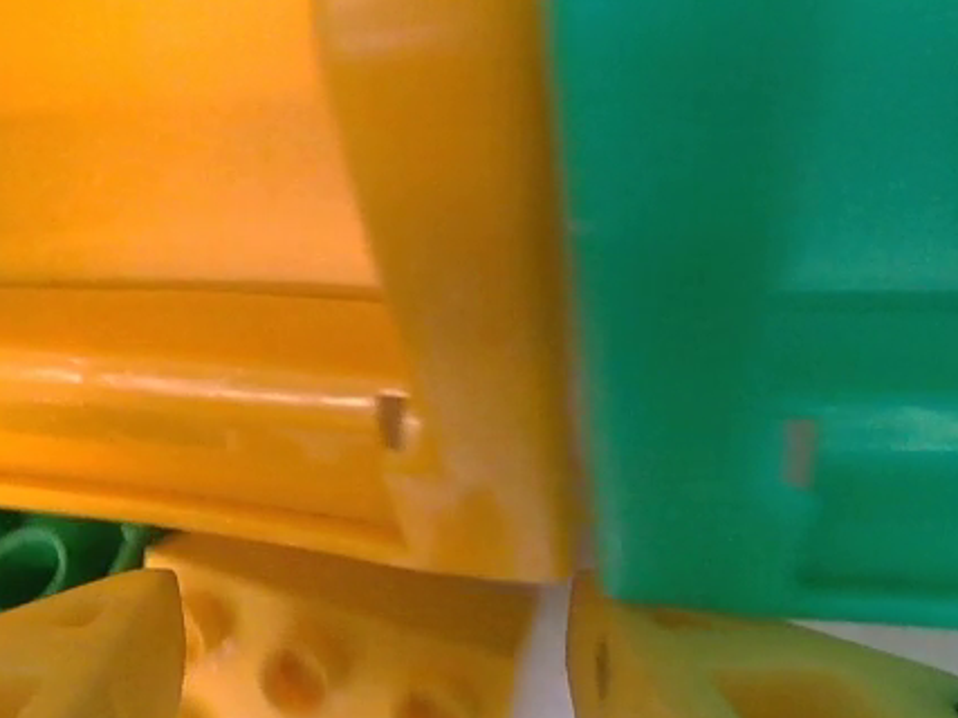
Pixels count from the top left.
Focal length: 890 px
- If the gripper were to line up with the orange plastic bin at (124, 70), would it shift left or right?
- Left.
- How far ahead of the fingertips, in the direction they point, is the orange plastic bin at (124, 70)?
- 58mm.
